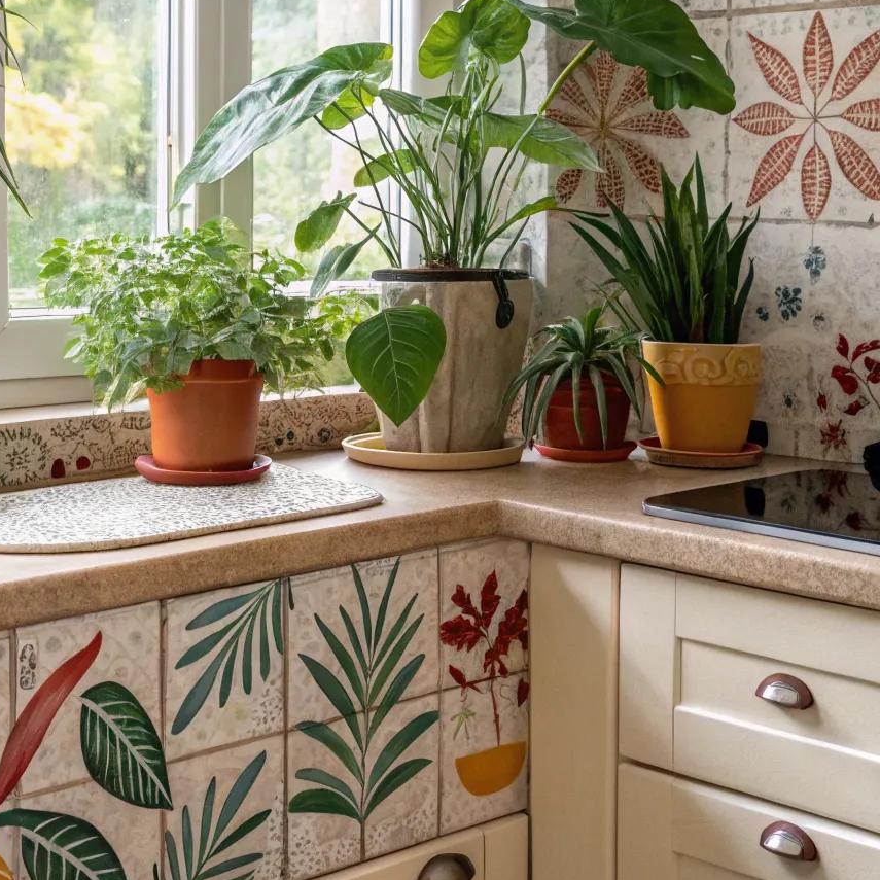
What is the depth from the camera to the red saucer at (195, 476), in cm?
163.9
